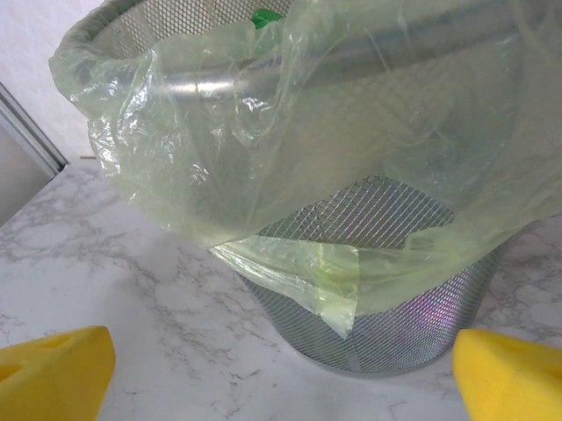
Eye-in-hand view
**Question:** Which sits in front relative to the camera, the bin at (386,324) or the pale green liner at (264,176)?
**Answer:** Looking at the bin at (386,324) and the pale green liner at (264,176), what sits nearer the lens is the pale green liner.

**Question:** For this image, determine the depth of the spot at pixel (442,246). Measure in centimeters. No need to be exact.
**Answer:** Seen from the camera, the spot at pixel (442,246) lies at a depth of 13 cm.

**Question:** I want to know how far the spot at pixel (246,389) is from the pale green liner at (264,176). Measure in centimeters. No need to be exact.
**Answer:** The distance separating the spot at pixel (246,389) and the pale green liner at (264,176) is roughly 27 cm.

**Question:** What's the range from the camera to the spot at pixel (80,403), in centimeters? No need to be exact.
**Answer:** From the lens, the spot at pixel (80,403) is about 8 cm away.

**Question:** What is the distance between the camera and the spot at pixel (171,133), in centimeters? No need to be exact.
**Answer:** The distance between the lens and the spot at pixel (171,133) is 10 cm.

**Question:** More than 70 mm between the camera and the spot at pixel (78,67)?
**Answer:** Yes.

